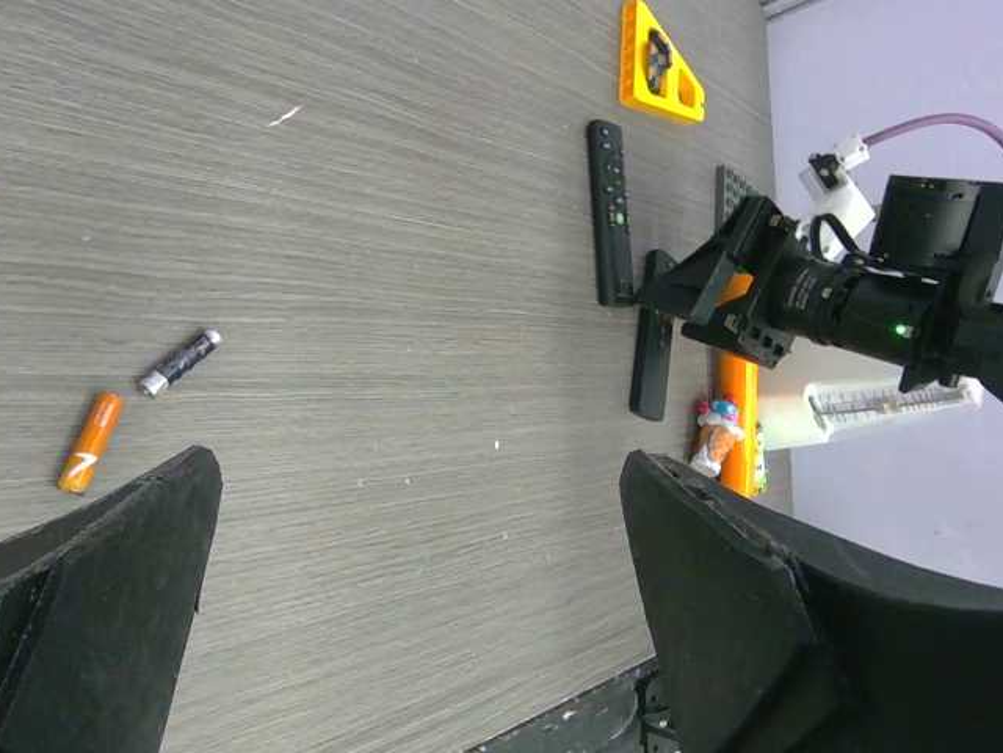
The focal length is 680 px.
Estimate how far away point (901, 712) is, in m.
0.063
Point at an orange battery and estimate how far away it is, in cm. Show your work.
Pixel: (105, 408)
Opposite edges: (69, 491), (113, 393)
Span in the image = sqrt((113 - 69)^2 + (491 - 393)^2) = 107 px
Real span ≈ 4.3 cm
Depth = focal length * real span / span in the image = 680 * 4.3 / 107 = 27.3 cm
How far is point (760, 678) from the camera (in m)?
0.088
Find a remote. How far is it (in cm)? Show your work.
Pixel: (604, 132)
Opposite edges: (604, 122), (616, 305)
Span in the image = sqrt((616 - 604)^2 + (305 - 122)^2) = 183 px
Real span ≈ 14.9 cm
Depth = focal length * real span / span in the image = 680 * 14.9 / 183 = 55.4 cm
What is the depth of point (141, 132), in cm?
30.9
